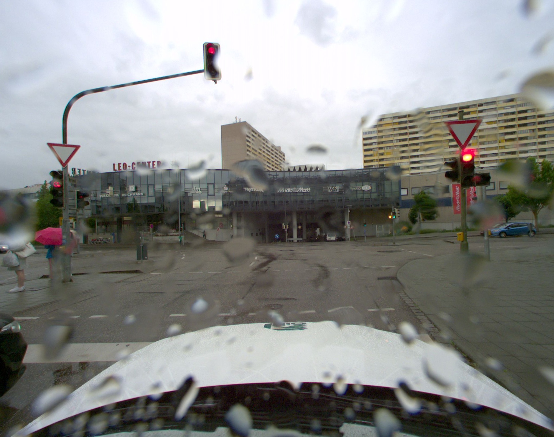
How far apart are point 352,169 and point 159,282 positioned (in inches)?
1744

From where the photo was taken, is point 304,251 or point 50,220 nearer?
point 304,251

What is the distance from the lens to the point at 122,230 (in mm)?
49717

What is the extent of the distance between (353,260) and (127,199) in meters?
36.7

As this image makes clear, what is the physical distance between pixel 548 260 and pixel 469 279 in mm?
5250

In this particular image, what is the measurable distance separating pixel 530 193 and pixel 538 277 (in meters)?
36.8

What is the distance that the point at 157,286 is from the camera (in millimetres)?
7233

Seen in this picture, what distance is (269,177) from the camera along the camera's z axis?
46758 millimetres

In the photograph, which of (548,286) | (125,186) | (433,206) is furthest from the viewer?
(433,206)

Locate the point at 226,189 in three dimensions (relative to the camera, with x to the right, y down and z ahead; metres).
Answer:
(-8.44, -4.75, 44.15)

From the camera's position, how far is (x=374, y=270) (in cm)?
854

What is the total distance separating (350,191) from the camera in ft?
155

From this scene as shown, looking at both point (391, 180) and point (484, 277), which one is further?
point (391, 180)

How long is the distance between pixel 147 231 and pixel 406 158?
48.0 metres

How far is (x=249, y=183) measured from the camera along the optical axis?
4555 centimetres

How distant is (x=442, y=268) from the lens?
834 cm

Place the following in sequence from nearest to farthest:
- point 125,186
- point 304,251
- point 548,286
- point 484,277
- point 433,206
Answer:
point 548,286
point 484,277
point 304,251
point 125,186
point 433,206

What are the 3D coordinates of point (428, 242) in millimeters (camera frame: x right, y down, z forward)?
(12633, 1971, 21531)

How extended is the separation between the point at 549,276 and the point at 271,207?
40.7m

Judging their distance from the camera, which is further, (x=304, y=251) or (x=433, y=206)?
(x=433, y=206)

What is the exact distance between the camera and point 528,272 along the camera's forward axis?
22.8 ft

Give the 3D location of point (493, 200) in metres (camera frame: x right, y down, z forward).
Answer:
(39.08, -3.16, 46.42)

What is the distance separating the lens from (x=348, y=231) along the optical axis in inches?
1962
